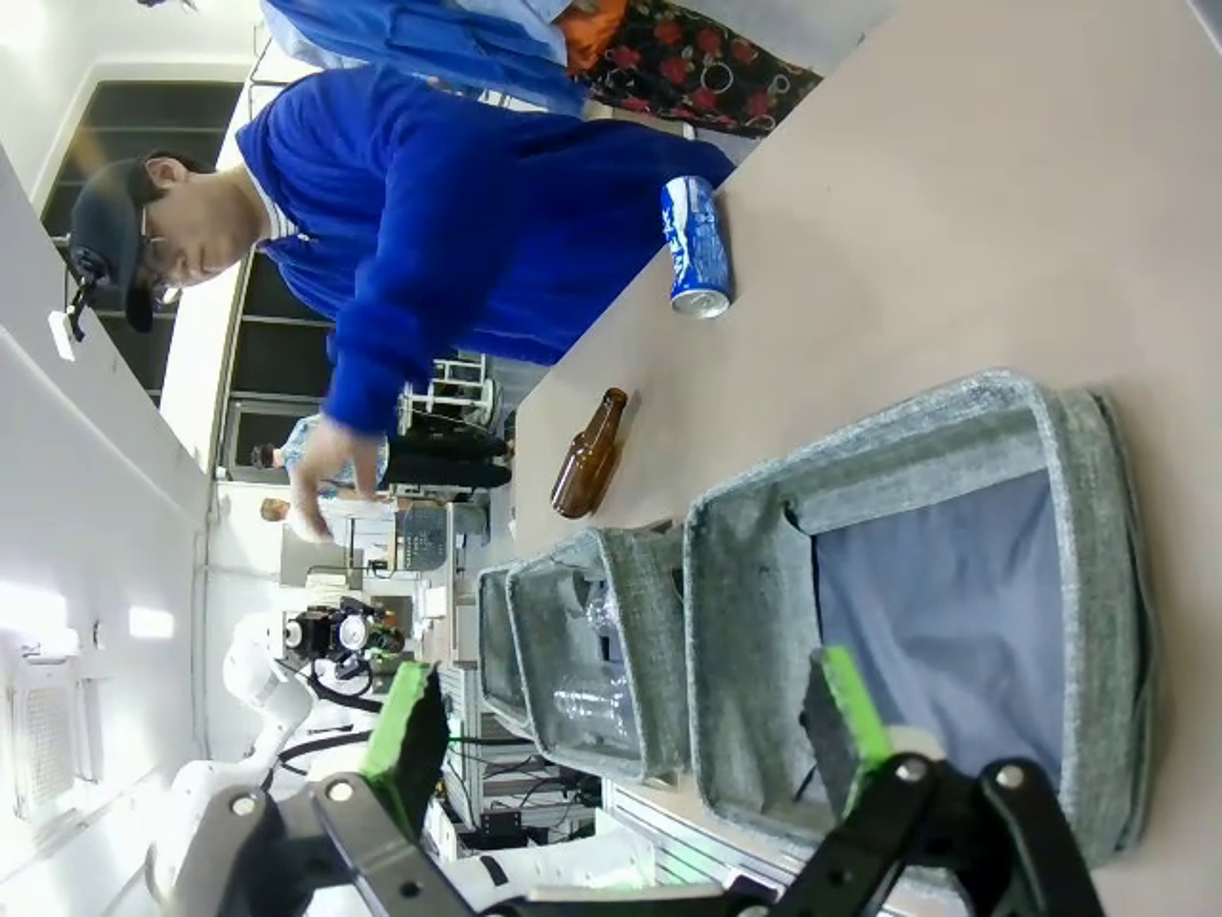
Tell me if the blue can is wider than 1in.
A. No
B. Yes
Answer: B.
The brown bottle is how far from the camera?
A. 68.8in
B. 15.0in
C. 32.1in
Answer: C.
